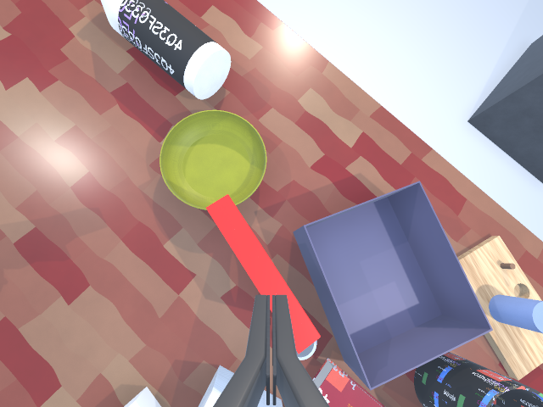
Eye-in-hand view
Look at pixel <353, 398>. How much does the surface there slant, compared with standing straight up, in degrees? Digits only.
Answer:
90
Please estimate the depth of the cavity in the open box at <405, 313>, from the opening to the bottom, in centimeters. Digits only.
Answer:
6.8
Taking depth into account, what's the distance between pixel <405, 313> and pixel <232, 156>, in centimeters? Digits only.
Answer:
28.0
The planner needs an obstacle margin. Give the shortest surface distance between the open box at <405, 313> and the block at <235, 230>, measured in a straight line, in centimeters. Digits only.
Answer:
2.9
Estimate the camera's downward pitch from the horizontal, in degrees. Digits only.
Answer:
78
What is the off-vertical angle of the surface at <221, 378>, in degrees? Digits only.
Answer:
0
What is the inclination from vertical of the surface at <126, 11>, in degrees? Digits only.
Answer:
57
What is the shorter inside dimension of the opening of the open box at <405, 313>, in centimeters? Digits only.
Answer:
12.9
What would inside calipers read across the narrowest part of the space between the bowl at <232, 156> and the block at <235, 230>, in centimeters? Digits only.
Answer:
0.5
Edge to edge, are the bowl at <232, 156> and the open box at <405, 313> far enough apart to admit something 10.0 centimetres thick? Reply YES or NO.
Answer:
NO
